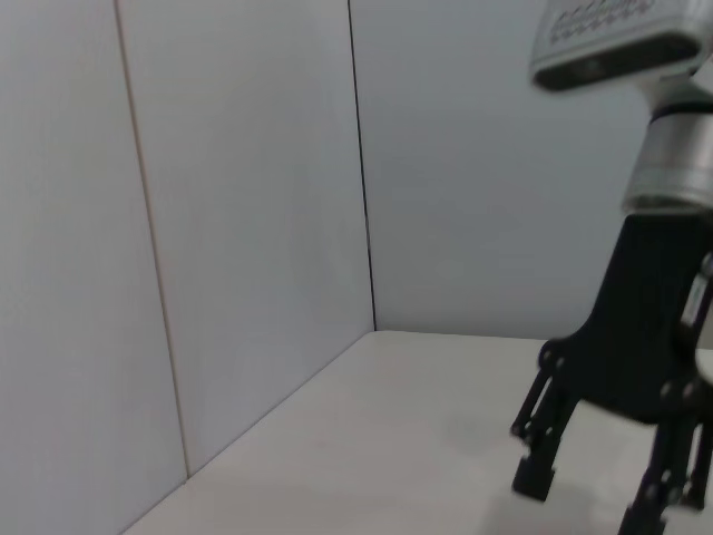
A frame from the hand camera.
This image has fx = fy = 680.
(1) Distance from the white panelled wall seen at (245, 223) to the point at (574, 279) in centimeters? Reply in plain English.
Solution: Somewhere around 40 cm.
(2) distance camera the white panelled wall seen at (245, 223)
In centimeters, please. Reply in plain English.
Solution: 60 cm.
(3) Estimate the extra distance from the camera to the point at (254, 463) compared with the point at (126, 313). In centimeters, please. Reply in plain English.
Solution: by 10 cm
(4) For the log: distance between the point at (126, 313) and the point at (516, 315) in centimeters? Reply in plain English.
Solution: About 50 cm.
